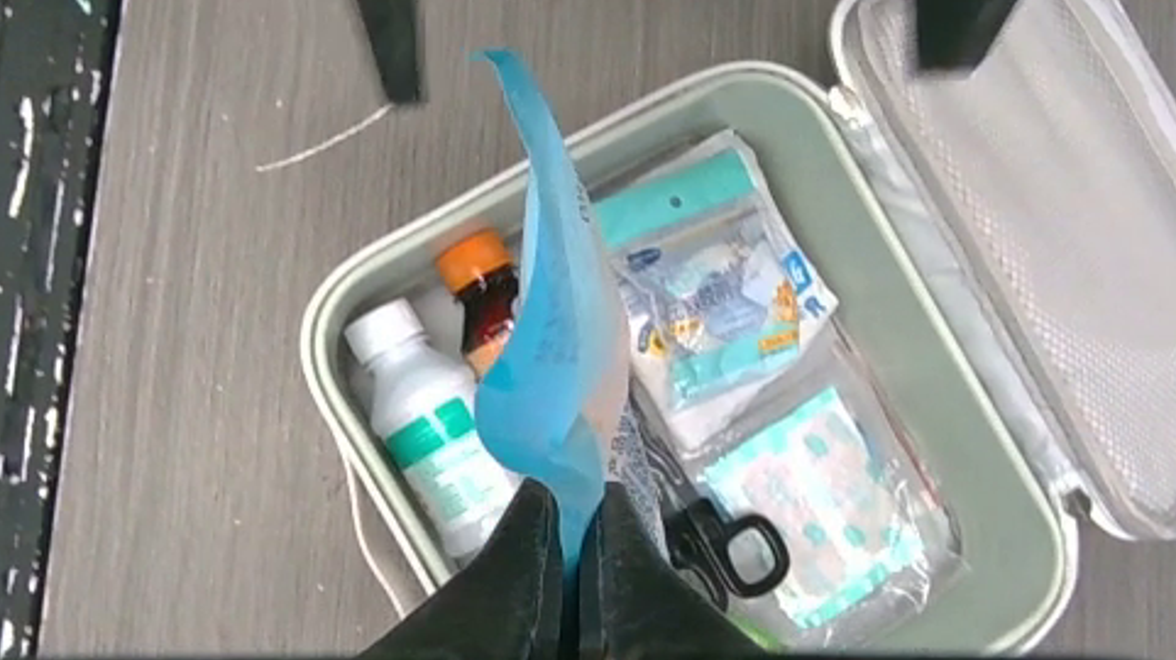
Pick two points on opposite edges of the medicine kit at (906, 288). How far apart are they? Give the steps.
Real size ≈ 22.9 cm
Edge pixels: (792, 72), (1069, 597)
Size in the image = √((1069 - 792)² + (597 - 72)²) = 594 px
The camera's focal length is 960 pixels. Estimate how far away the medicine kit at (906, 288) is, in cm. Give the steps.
Depth = focal length · real size / size in the image = 960 · 22.9 / 594 = 37.0 cm
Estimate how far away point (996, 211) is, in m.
0.37
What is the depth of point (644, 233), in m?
0.40
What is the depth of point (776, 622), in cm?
41.9
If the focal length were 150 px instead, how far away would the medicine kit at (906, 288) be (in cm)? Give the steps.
Depth = focal length · real size / size in the image = 150 · 22.9 / 594 = 5.8 cm
